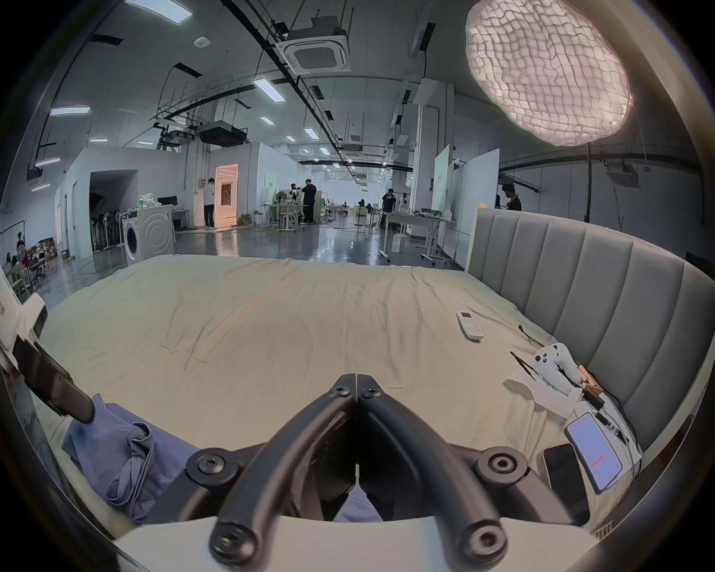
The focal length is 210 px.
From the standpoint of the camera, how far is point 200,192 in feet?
18.160

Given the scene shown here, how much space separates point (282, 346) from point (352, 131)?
27.042 feet

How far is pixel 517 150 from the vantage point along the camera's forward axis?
5378 millimetres

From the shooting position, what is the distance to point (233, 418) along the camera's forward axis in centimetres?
22.7

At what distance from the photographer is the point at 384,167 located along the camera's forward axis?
6.380 metres

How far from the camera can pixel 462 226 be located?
10.279ft

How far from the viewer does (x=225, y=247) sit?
3.660 m

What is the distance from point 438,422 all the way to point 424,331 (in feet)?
0.848

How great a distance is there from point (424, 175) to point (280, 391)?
243.52 inches

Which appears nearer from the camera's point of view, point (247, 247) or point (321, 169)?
point (247, 247)

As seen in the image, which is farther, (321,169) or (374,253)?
(321,169)

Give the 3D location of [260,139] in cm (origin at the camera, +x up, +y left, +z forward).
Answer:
(527.9, 347.8, 587.9)

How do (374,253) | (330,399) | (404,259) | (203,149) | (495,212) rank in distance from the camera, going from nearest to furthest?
1. (330,399)
2. (495,212)
3. (404,259)
4. (374,253)
5. (203,149)

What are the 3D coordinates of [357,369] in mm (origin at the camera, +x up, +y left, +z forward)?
(-150, 1, 363)

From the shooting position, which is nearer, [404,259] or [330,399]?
[330,399]

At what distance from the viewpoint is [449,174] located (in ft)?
10.864

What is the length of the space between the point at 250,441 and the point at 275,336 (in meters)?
0.247

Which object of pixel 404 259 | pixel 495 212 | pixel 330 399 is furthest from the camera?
pixel 404 259

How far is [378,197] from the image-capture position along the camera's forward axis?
21.614 ft

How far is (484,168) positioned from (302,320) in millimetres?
3104

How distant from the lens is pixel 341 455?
2.82 inches

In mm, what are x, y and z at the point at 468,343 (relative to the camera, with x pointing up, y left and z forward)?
(-137, -263, 448)

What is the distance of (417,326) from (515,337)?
291mm
